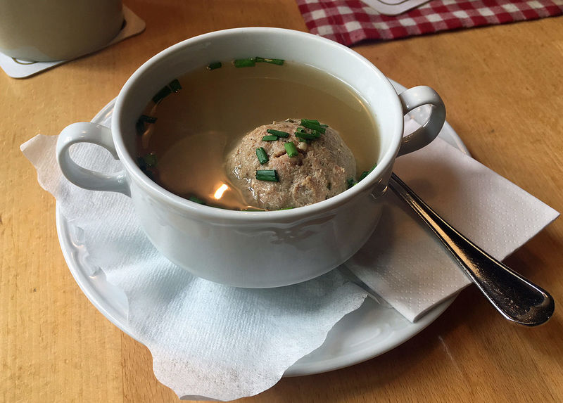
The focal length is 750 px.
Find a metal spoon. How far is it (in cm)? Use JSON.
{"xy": [484, 268], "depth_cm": 31.1}
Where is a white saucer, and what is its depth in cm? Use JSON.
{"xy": [338, 342], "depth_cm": 29.9}
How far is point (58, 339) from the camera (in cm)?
32.2
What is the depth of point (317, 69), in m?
0.35
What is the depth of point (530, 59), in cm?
46.1
